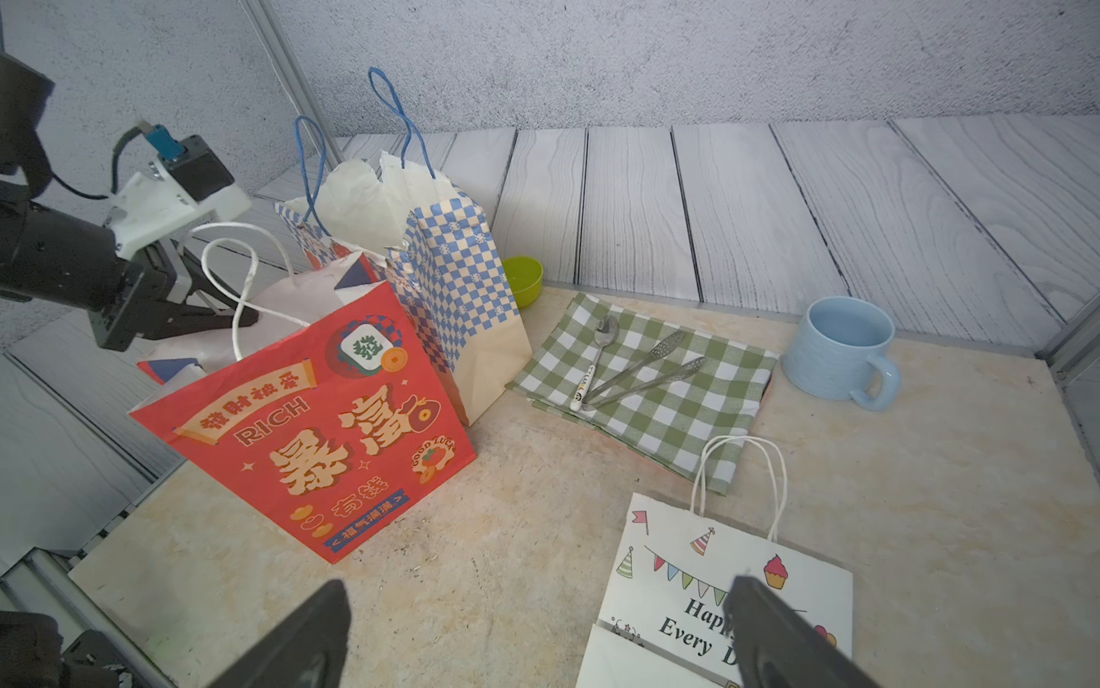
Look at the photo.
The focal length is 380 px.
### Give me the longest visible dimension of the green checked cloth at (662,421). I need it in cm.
Approximately 30.0 cm.

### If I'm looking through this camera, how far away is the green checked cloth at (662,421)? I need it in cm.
Approximately 48.7 cm.

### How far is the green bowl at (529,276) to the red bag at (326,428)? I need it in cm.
Approximately 43.4 cm.

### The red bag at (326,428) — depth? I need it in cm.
Approximately 35.7 cm.

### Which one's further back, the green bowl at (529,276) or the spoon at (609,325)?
The green bowl.

